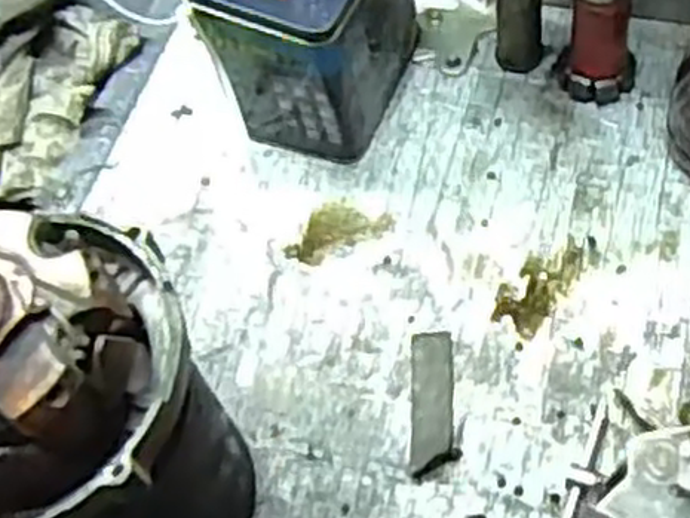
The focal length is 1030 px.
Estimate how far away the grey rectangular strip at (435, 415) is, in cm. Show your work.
Opposite edges: (427, 332), (423, 479)
Physical span ≈ 8.1 cm
Span in the image = √((427 - 423)² + (479 - 332)²) = 147 px
Depth = focal length × physical span / span in the image = 1030 × 8.1 / 147 = 56.8 cm
